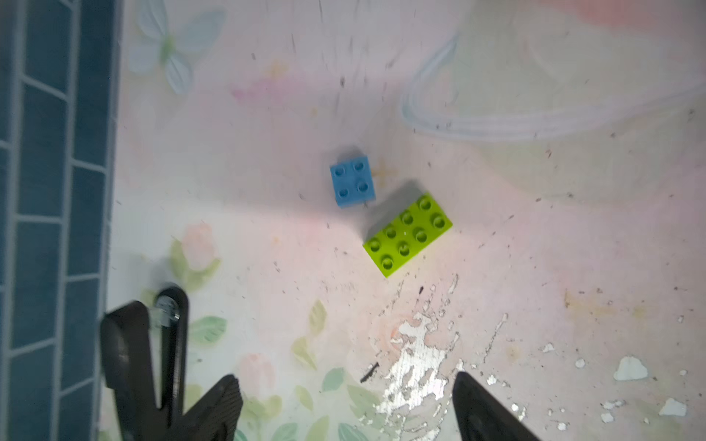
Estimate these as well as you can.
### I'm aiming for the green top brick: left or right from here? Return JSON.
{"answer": "right"}

